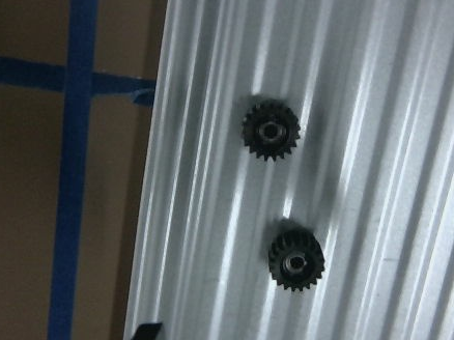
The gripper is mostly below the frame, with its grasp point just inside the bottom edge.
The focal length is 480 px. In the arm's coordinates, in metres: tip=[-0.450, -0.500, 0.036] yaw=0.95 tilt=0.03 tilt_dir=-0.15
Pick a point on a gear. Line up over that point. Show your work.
Gear: pixel (295, 251)
Where the gripper would land: (301, 285)
Error right in the picture ≈ -0.002 m
Error up in the picture ≈ 0.018 m
Picture right, in the arm's axes = (cos(yaw), sin(yaw)) = (cos(0.95), sin(0.95)) = (0.582, 0.813)
Picture up, in the arm's axes = (-sin(yaw), cos(yaw)) = (-0.813, 0.582)
Move = error right × picture right + error up × picture up = -0.002 × (0.582, 0.813) + 0.018 × (-0.813, 0.582) = (-0.016, 0.009) m
Target = tip + move = (-0.450, -0.500) + (-0.016, 0.009) = (-0.466, -0.491) m
Distance to move = √((-0.016)² + 0.009²) = 0.018 m
Lined up to begin with (within 0.02 m)? 0.018 < 0.02, so yes
